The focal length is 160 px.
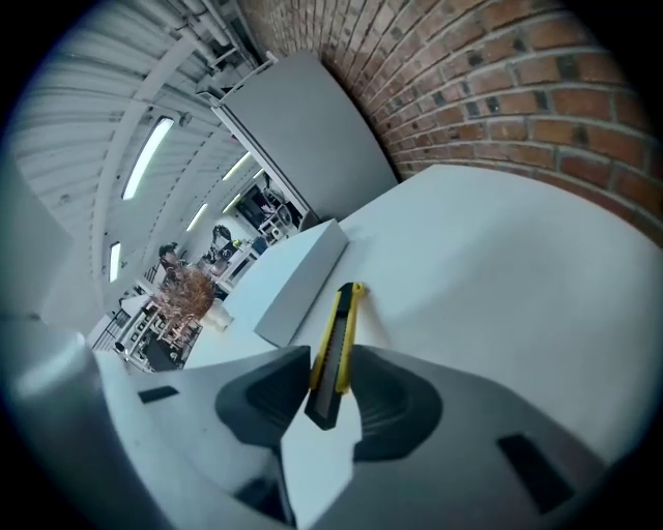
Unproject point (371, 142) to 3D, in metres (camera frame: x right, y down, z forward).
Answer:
(0.194, -0.648, 0.666)

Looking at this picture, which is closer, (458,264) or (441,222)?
(458,264)

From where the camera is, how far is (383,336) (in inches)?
5.78

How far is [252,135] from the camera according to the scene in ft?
1.891

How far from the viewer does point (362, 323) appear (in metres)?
0.174

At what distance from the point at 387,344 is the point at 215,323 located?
1.705ft

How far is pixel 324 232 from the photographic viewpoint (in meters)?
0.281

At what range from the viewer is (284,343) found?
20.5cm

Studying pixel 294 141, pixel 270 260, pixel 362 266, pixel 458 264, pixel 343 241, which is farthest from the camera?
pixel 294 141

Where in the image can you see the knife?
[342,322]

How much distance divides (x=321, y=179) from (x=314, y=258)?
2.152 ft

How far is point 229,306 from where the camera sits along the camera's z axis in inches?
12.73

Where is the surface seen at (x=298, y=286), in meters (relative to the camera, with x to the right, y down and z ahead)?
(-0.052, 0.027, 0.231)

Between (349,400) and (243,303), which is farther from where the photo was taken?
(243,303)

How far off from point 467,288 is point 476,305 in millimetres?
21

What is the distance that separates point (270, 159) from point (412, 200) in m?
0.720

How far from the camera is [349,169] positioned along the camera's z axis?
729 mm

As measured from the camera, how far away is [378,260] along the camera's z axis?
9.21 inches
